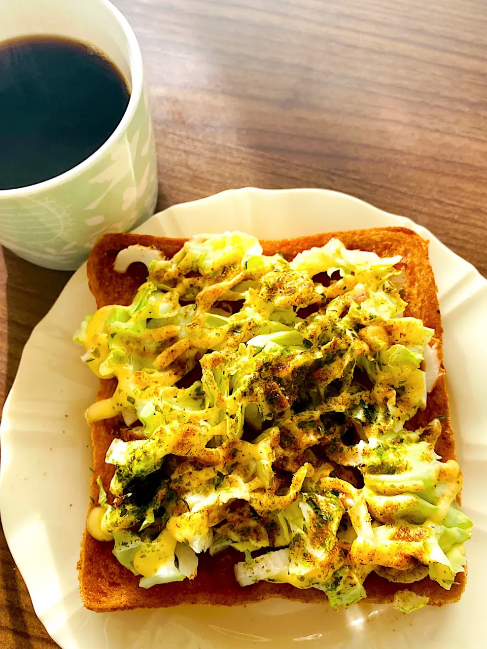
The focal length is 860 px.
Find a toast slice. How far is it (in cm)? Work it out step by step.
Pixel: (220, 568)
Edge pixels: (143, 607), (382, 227)
Span in the image = sqrt((382 - 143)**2 + (607 - 227)**2) = 449 px
Physical span ~ 14.3 cm
Depth = focal length * physical span / span in the image = 860 * 14.3 / 449 = 27.4 cm
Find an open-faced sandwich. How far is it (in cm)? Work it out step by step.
Pixel: (270, 422)
Edge pixels: (134, 234), (396, 607)
Span in the image = sqrt((396 - 134)**2 + (607 - 234)**2) = 456 px
Physical span ~ 13.9 cm
Depth = focal length * physical span / span in the image = 860 * 13.9 / 456 = 26.2 cm
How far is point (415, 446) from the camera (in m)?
0.26
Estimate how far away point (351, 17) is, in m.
0.34
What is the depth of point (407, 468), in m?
0.26
